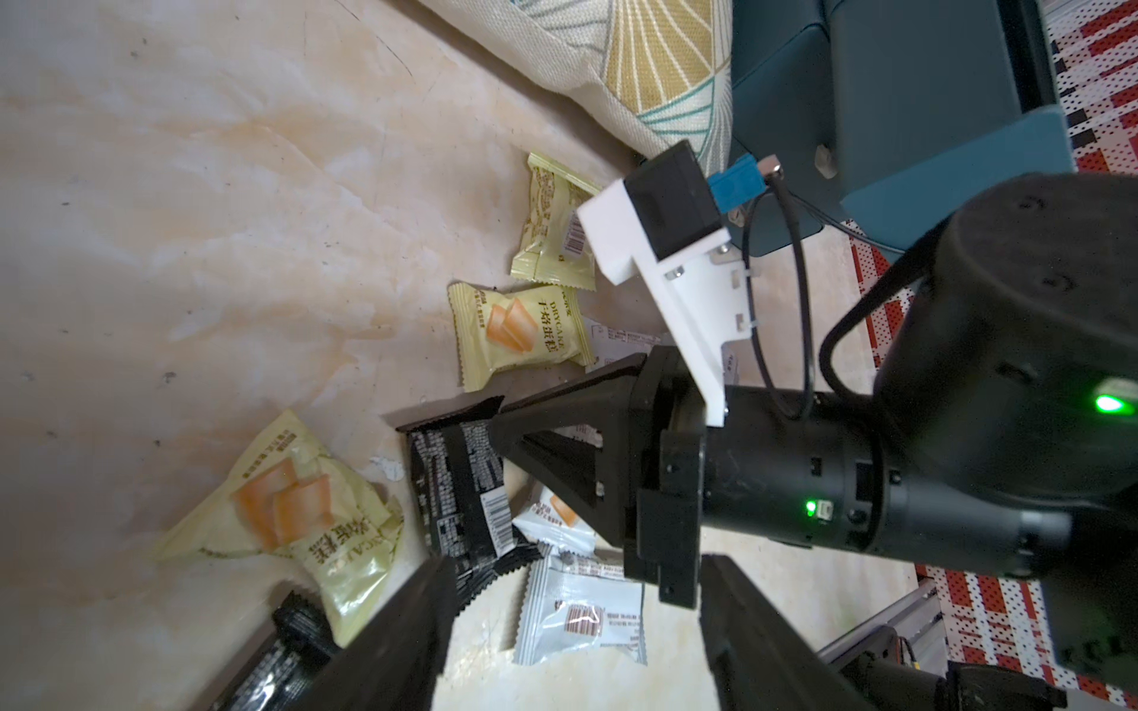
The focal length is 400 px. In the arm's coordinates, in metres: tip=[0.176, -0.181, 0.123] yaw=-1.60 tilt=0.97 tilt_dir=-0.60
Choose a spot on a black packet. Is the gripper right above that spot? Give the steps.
Black packet: pixel (456, 463)
Spot straight below the gripper: (426, 534)
Gap right in the picture ≈ 0.010 m
Gap up in the picture ≈ 0.029 m
Picture right, in the arm's axes = (cos(yaw), sin(yaw)) = (cos(-1.60), sin(-1.60)) = (-0.029, -1.000)
Picture up, in the arm's axes = (-sin(yaw), cos(yaw)) = (1.000, -0.029)
Move = gap right × picture right + gap up × picture up = 0.010 × (-0.029, -1.000) + 0.029 × (1.000, -0.029) = (0.029, -0.011) m
New position = tip + move = (0.176, -0.181) + (0.029, -0.011) = (0.205, -0.192) m
Length of the move = √(0.029² + (-0.011)²) = 0.031 m
Lined up (within 0.02 m)? 0.031 ≥ 0.02, so no
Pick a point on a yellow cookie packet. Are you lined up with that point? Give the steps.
Yellow cookie packet: pixel (555, 258)
Spot straight below the gripper: (426, 534)
Gap right in the picture ≈ 0.058 m
Gap up in the picture ≈ 0.142 m
Picture right, in the arm's axes = (cos(yaw), sin(yaw)) = (cos(-1.60), sin(-1.60)) = (-0.029, -1.000)
Picture up, in the arm's axes = (-sin(yaw), cos(yaw)) = (1.000, -0.029)
Move = gap right × picture right + gap up × picture up = 0.058 × (-0.029, -1.000) + 0.142 × (1.000, -0.029) = (0.140, -0.062) m
New position = tip + move = (0.176, -0.181) + (0.140, -0.062) = (0.316, -0.243) m
Length of the move = √(0.140² + (-0.062)²) = 0.153 m
Lined up (within 0.02 m)? 0.153 ≥ 0.02, so no
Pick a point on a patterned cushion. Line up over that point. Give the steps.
Patterned cushion: pixel (638, 57)
Spot straight below the gripper: (426, 534)
Gap right in the picture ≈ 0.057 m
Gap up in the picture ≈ 0.216 m
Picture right, in the arm's axes = (cos(yaw), sin(yaw)) = (cos(-1.60), sin(-1.60)) = (-0.029, -1.000)
Picture up, in the arm's axes = (-sin(yaw), cos(yaw)) = (1.000, -0.029)
Move = gap right × picture right + gap up × picture up = 0.057 × (-0.029, -1.000) + 0.216 × (1.000, -0.029) = (0.214, -0.063) m
New position = tip + move = (0.176, -0.181) + (0.214, -0.063) = (0.390, -0.244) m
Length of the move = √(0.214² + (-0.063)²) = 0.223 m
Lined up to begin with (within 0.02 m)? 0.223 ≥ 0.02, so no
